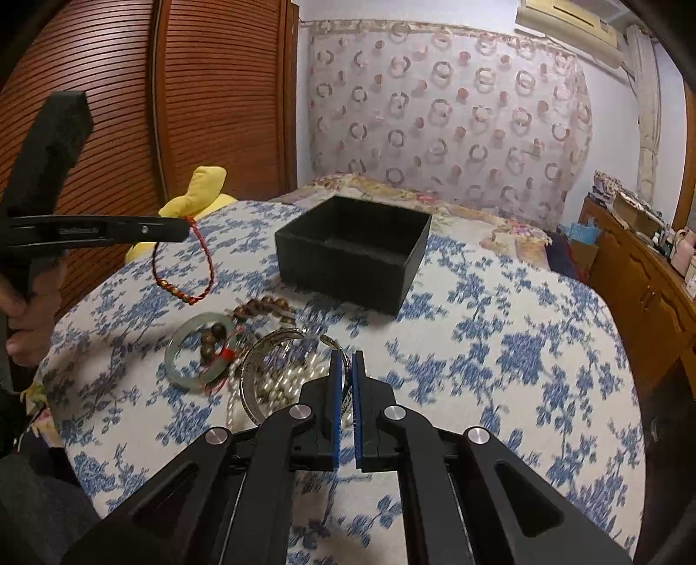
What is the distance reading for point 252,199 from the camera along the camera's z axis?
3.944 ft

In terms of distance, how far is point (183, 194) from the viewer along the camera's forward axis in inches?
32.04

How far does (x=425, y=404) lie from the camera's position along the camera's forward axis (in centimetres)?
17.1

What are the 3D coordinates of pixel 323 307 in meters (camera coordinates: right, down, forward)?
(-0.021, 0.014, 0.250)

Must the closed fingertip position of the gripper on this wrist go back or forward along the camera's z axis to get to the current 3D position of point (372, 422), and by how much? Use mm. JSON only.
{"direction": "back", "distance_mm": 52}

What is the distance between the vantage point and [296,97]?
5.971 feet

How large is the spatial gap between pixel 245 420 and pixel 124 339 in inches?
6.71

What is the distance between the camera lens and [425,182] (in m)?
1.954

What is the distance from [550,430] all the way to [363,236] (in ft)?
0.984

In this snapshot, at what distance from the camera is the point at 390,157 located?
1.947m

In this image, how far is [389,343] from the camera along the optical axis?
21.6 centimetres

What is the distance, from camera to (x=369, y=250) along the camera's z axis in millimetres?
331

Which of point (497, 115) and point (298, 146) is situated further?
point (298, 146)

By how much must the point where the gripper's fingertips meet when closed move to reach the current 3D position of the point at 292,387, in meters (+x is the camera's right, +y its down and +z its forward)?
(-0.038, 0.027, 0.042)

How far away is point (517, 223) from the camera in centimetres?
118.2

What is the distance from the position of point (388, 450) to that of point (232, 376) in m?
0.148

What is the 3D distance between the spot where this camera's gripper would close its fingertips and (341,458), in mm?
66

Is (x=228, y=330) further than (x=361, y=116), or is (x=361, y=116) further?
(x=361, y=116)

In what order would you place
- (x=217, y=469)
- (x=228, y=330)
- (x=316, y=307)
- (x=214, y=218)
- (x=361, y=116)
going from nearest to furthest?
(x=217, y=469) < (x=228, y=330) < (x=316, y=307) < (x=214, y=218) < (x=361, y=116)

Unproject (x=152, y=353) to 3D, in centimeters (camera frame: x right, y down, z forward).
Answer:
(-17.9, 5.6, 19.5)

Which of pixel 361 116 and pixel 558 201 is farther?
pixel 361 116

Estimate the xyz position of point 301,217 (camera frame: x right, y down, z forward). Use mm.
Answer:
(-48, -81, 276)

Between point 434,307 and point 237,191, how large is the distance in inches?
44.25

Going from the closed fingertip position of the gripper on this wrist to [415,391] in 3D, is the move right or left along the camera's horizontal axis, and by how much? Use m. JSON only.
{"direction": "right", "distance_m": 0.049}

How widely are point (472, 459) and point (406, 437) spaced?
0.020 metres

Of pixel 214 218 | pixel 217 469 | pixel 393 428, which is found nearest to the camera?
pixel 217 469

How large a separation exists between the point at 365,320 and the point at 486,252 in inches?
8.85
